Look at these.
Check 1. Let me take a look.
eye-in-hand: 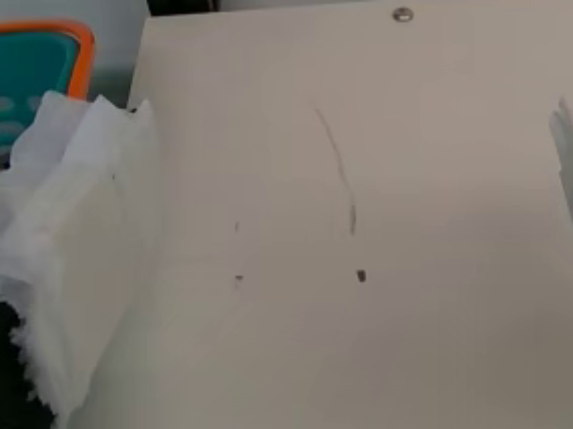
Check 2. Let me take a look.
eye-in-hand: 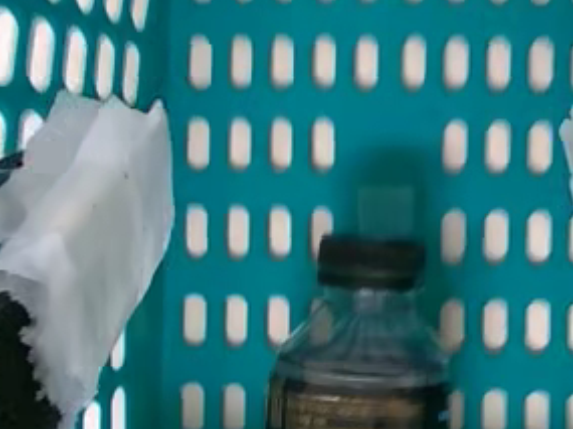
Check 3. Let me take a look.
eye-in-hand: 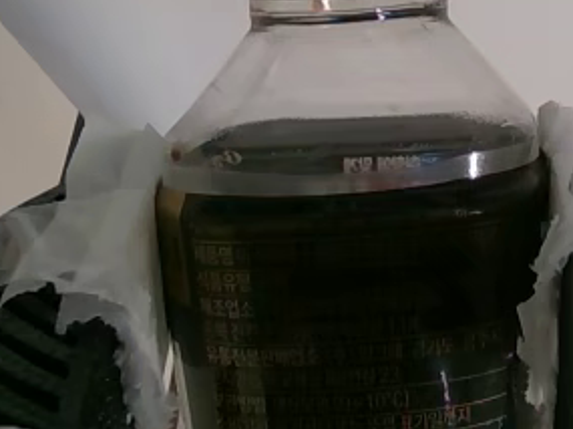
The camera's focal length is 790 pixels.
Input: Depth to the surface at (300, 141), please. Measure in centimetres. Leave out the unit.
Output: 9.9
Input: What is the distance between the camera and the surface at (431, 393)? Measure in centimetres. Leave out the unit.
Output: 10.0
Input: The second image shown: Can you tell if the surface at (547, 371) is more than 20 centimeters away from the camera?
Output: Yes.
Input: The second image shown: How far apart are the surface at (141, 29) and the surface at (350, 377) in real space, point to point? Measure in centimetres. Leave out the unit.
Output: 16.2
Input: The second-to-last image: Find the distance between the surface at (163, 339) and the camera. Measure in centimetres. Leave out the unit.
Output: 35.7
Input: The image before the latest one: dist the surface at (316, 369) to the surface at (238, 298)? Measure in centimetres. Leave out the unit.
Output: 8.1
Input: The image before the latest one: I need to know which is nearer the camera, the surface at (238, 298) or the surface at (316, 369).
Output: surface at (316, 369)
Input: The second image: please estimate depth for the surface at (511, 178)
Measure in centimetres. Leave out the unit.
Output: 32.0
